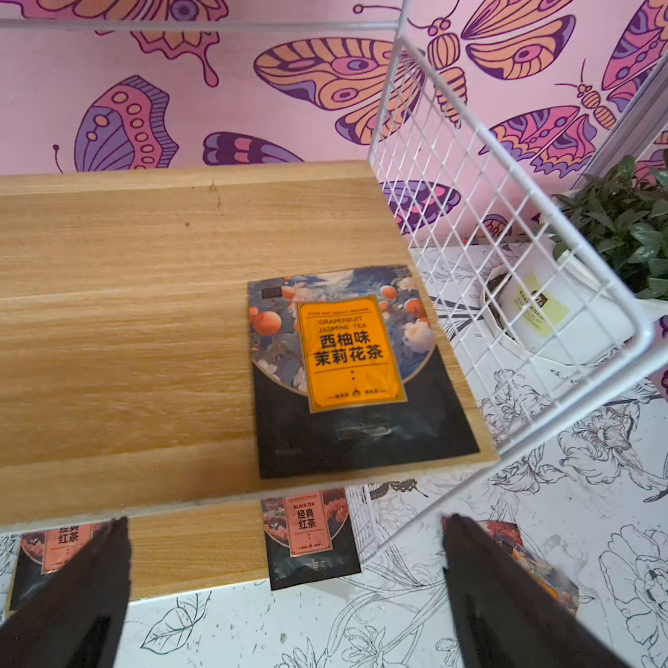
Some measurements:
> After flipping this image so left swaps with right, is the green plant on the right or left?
Left
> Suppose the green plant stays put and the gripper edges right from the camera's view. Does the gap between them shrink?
Yes
